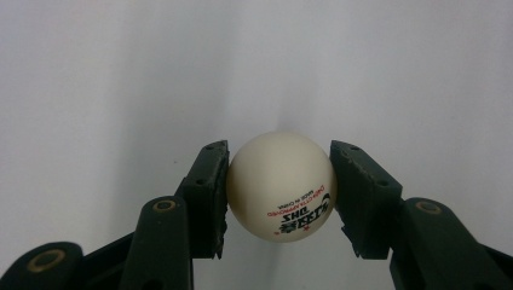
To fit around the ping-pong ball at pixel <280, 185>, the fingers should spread 0.035 metres.
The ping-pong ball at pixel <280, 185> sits 0.073 metres from the camera.
